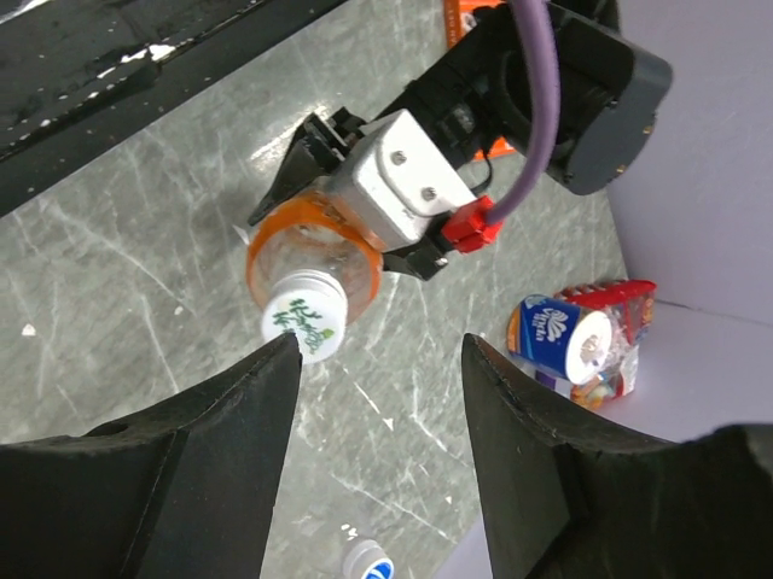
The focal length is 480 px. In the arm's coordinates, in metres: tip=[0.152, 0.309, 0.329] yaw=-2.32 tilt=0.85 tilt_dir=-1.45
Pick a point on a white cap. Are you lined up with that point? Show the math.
White cap: at (302, 320)
Where the gripper would land if lowered vertically: (337, 322)
Gap right in the picture ≈ -0.011 m
Gap up in the picture ≈ 0.003 m
Picture right, in the arm's axes = (cos(yaw), sin(yaw)) = (cos(-2.32), sin(-2.32)) = (-0.681, -0.732)
Picture up, in the arm's axes = (-sin(yaw), cos(yaw)) = (0.732, -0.681)
Move = gap right * picture right + gap up * picture up = -0.011 * (-0.681, -0.732) + 0.003 * (0.732, -0.681) = (0.010, 0.006) m
Target = tip + move = (0.152, 0.309) + (0.010, 0.006) = (0.162, 0.315) m
Length of the move = sqrt(0.010^2 + 0.006^2) = 0.012 m
Lined up (within 0.02 m)? 0.012 < 0.02, so yes
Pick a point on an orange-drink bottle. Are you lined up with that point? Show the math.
Orange-drink bottle: at (317, 256)
Where the gripper would land if lowered vertically: (337, 322)
Gap right in the picture ≈ 0.008 m (as if seen from straight overhead; perspective puts the point's pixel left of the landing spot)
Gap up in the picture ≈ 0.020 m
Picture right, in the arm's axes = (cos(yaw), sin(yaw)) = (cos(-2.32), sin(-2.32)) = (-0.681, -0.732)
Picture up, in the arm's axes = (-sin(yaw), cos(yaw)) = (0.732, -0.681)
Move = gap right * picture right + gap up * picture up = 0.008 * (-0.681, -0.732) + 0.020 * (0.732, -0.681) = (0.009, -0.019) m
Target = tip + move = (0.152, 0.309) + (0.009, -0.019) = (0.161, 0.290) m
Length of the move = sqrt(0.009^2 + (-0.019)^2) = 0.021 m
Lined up (within 0.02 m)? 0.021 >= 0.02, so no
